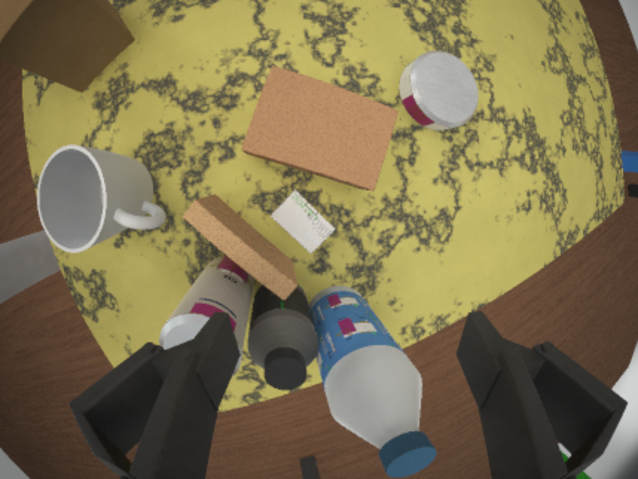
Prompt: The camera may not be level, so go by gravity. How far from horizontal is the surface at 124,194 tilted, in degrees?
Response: 88°

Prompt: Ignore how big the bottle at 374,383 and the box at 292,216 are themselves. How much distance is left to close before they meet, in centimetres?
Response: 4.5cm

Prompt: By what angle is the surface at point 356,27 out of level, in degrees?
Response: 0°

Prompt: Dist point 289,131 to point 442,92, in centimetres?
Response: 15.6cm

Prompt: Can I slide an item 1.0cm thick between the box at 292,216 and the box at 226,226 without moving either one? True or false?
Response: True

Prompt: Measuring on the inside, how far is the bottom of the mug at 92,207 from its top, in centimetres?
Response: 9.1cm

